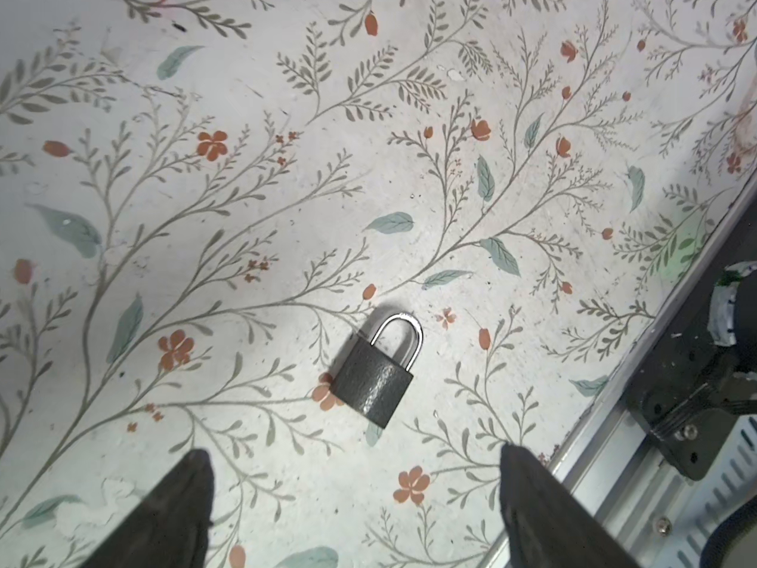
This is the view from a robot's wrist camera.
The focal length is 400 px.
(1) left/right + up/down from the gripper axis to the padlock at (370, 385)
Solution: Move the gripper 0.5 cm right and 5.3 cm down.
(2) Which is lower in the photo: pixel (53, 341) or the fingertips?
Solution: The fingertips are lower in the photo.
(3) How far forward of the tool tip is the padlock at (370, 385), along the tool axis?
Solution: I'd say 7.8 cm.
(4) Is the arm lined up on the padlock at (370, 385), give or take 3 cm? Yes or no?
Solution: No.
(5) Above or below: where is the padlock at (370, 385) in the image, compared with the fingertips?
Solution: The padlock at (370, 385) appears above the fingertips in the image.
